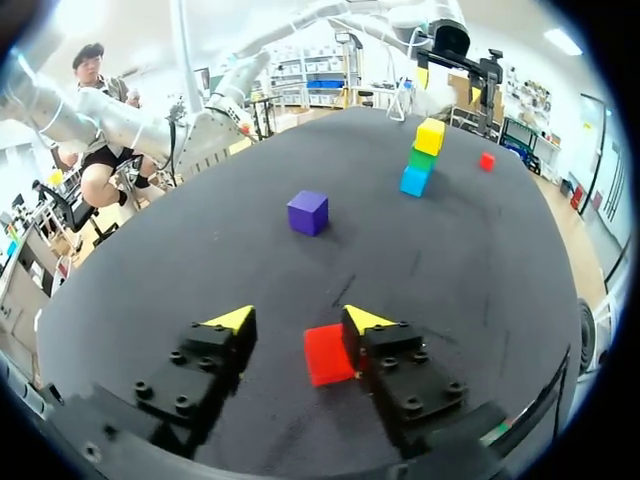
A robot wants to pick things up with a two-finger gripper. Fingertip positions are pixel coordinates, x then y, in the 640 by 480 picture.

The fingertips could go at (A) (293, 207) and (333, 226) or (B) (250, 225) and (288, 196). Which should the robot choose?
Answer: A

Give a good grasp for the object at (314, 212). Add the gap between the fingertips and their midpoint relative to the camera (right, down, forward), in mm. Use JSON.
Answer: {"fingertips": [[285, 205], [343, 229]], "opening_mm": 74, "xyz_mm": [6, -16, 217]}

